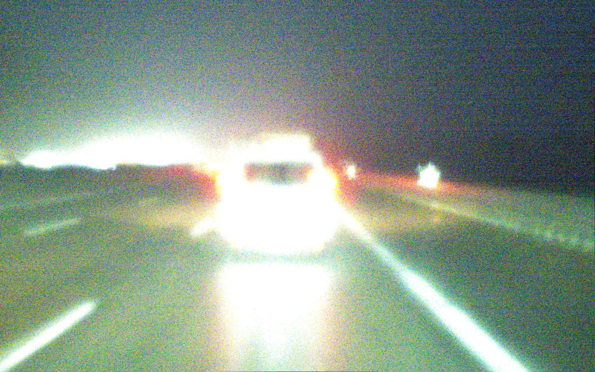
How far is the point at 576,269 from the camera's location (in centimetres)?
1678

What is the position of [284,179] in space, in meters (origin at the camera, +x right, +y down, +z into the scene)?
(-0.16, -0.04, 15.78)

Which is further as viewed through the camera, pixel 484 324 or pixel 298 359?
pixel 484 324

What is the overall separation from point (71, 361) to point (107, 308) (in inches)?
125

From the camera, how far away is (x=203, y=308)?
11.6 metres

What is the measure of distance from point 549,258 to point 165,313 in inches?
398

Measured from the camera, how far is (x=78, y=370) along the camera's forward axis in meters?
7.99

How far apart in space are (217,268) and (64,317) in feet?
15.7

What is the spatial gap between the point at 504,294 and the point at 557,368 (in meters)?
4.66

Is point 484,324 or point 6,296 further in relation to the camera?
point 6,296

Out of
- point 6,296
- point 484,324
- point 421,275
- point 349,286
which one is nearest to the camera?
point 484,324

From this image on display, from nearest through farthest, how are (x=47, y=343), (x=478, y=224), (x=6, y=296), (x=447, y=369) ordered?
(x=447, y=369), (x=47, y=343), (x=6, y=296), (x=478, y=224)

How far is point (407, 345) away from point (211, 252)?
21.8ft

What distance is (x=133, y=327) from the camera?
10.2m

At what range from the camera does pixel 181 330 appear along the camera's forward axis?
9.83m

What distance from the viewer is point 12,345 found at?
357 inches

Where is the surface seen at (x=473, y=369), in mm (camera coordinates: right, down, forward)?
(1381, 1438, 8227)

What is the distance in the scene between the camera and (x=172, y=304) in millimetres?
11896

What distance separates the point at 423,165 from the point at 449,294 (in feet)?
82.9

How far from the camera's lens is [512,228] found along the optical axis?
25358mm

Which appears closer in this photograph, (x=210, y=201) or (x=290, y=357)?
(x=290, y=357)

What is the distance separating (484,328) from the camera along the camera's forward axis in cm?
1033

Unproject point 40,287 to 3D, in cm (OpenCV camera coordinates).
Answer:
(-324, 132, 1346)
